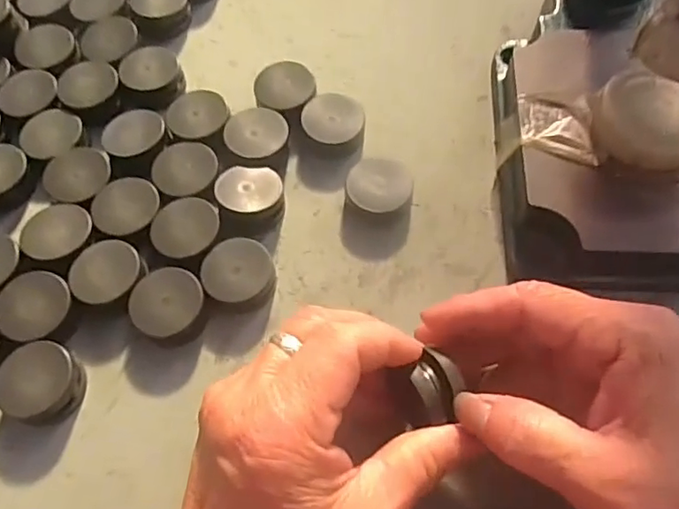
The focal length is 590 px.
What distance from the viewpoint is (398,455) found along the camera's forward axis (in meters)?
0.202

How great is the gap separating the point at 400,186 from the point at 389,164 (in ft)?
0.045

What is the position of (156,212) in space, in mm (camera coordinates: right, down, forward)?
(-89, -20, 286)

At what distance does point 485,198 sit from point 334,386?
0.490ft

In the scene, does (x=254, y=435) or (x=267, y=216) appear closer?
(x=254, y=435)

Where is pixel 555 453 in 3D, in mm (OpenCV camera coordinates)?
(65, 60, 179)

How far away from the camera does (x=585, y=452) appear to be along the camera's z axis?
0.177 m

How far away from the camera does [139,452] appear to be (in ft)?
0.817

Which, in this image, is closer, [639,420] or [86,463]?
[639,420]

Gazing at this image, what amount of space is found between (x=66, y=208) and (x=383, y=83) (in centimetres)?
18.1

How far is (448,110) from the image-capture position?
0.324 m

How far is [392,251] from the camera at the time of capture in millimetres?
285

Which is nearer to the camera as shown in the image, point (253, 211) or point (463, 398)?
point (463, 398)

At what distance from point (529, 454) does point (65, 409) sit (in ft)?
0.619

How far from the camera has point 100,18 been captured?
0.340m

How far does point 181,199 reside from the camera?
0.289m

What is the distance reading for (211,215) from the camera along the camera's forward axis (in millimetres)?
282

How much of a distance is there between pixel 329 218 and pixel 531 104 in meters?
0.112

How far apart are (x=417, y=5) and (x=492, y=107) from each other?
0.091 meters

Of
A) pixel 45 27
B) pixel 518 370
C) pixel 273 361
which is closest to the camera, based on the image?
pixel 273 361

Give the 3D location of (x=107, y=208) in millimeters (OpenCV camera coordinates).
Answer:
(-113, -22, 287)

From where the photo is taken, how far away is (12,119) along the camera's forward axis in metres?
0.318

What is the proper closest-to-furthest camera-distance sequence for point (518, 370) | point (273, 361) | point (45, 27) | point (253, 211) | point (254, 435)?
1. point (254, 435)
2. point (273, 361)
3. point (518, 370)
4. point (253, 211)
5. point (45, 27)
